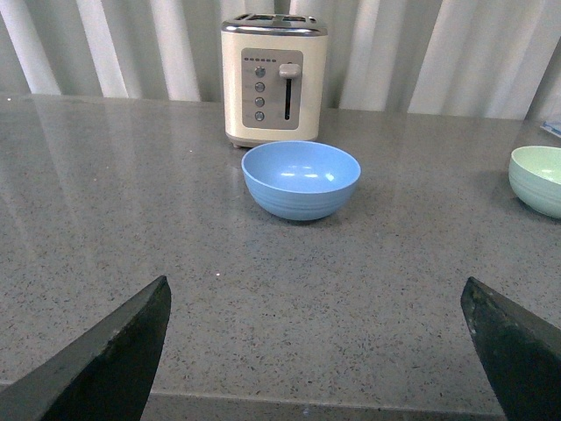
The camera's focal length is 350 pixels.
left/right shift for the green bowl at column 539, row 180: right 11.1 inches
jaw tips to the blue bowl at column 300, row 180 forward along the gripper's pointing direction: 13.1 inches
axial distance tip to the green bowl at column 539, row 180: 10.9 inches
